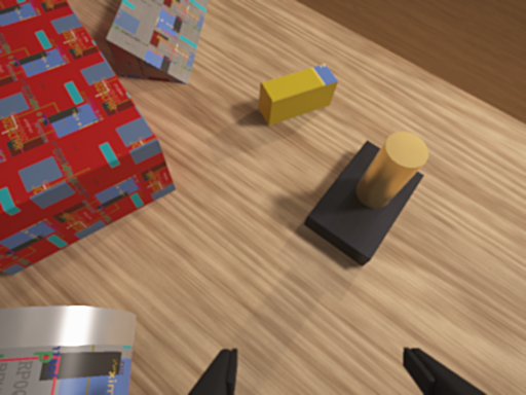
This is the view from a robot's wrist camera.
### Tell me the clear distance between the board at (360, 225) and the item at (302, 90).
50 millimeters

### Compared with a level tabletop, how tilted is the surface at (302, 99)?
90 deg

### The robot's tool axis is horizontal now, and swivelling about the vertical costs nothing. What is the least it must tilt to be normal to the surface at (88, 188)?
0 deg

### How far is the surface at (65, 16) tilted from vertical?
90 deg

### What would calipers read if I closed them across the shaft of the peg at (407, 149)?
24 millimeters

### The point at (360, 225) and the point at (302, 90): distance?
110 millimeters

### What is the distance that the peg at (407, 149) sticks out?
52 millimeters

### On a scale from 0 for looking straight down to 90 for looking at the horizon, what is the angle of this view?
27 deg

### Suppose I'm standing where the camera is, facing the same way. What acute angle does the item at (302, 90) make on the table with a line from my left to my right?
25 deg

